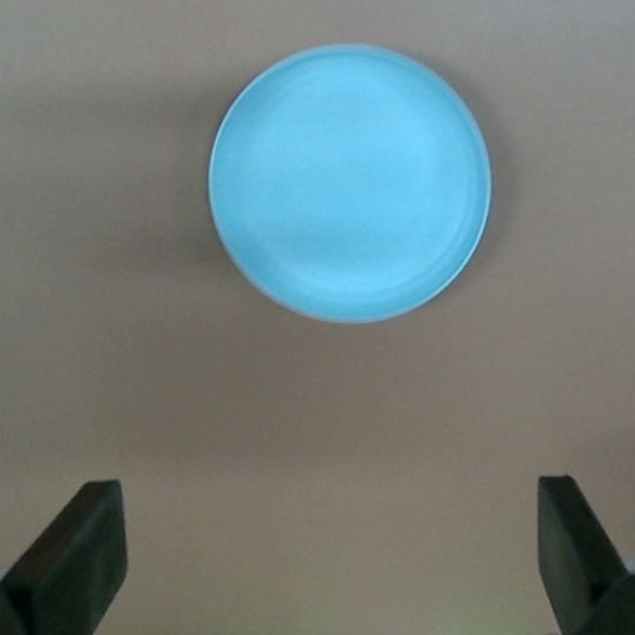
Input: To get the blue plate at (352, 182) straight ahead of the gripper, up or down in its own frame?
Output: Up.
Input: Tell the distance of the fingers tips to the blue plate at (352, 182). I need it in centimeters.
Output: Approximately 36.5 centimetres.
